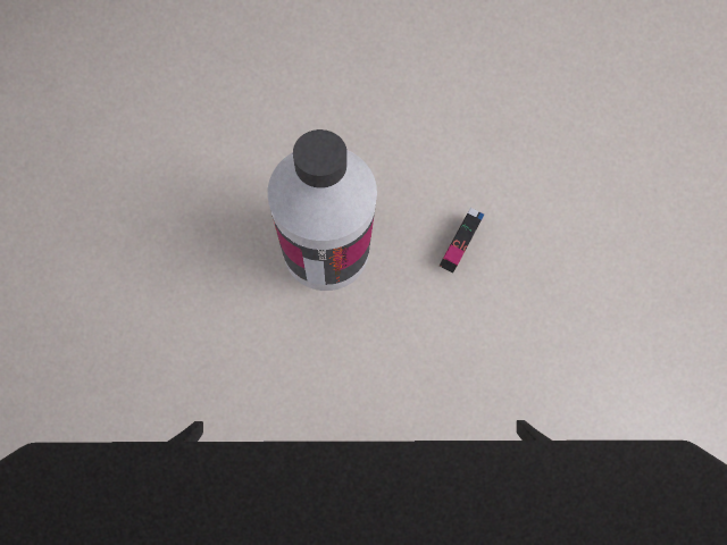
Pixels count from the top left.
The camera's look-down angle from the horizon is 69°.
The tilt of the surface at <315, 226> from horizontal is 52°.
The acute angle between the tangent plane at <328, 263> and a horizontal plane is 90°.
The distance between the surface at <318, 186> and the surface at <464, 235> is 0.156 meters.
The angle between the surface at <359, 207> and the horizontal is 52°.
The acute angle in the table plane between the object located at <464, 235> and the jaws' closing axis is 61°.
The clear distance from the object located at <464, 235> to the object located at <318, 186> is 0.058 meters.
